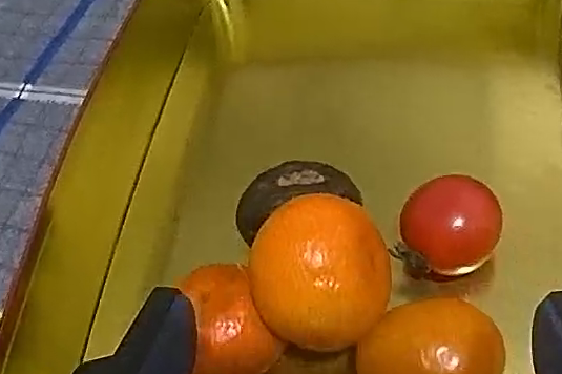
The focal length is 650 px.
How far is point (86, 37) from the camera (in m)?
0.305
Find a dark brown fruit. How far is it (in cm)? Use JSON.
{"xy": [326, 174], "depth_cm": 20.8}
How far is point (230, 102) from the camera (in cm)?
26.4
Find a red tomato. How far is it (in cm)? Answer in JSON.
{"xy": [449, 223], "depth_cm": 18.9}
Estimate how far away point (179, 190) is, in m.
0.236
